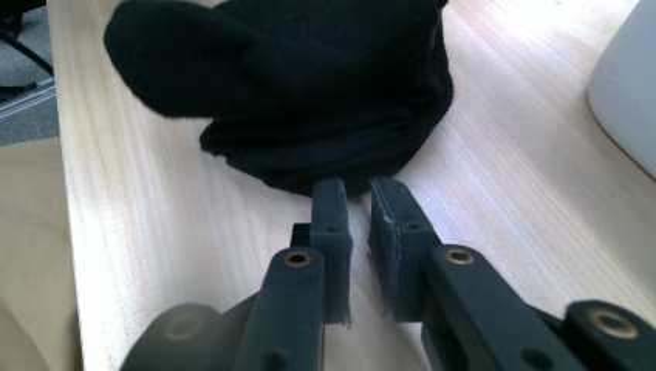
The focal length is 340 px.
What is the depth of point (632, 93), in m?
0.108
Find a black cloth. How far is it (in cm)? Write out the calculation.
Pixel: (314, 76)
Edge pixels: (138, 97), (451, 97)
Size in the image = 451 - 138 = 313 px
Physical size ~ 9.0 cm
Depth = focal length * physical size / size in the image = 340 * 9.0 / 313 = 9.8 cm
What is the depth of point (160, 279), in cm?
11.6
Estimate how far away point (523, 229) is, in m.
0.113
